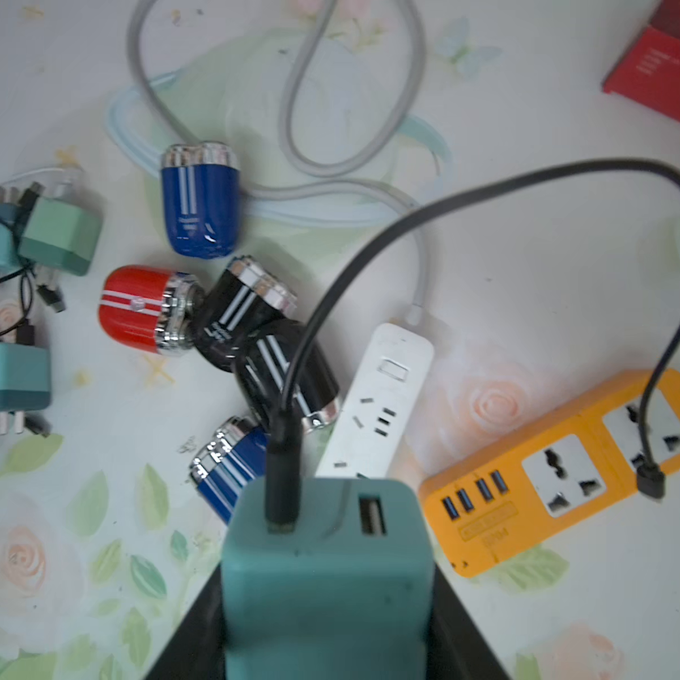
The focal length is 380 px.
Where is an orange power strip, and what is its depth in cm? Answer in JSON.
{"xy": [544, 477], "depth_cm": 22.0}
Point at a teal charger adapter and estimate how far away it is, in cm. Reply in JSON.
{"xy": [328, 589], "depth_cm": 6.9}
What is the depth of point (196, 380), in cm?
28.7
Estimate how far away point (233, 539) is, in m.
0.072
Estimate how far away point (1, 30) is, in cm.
34.0
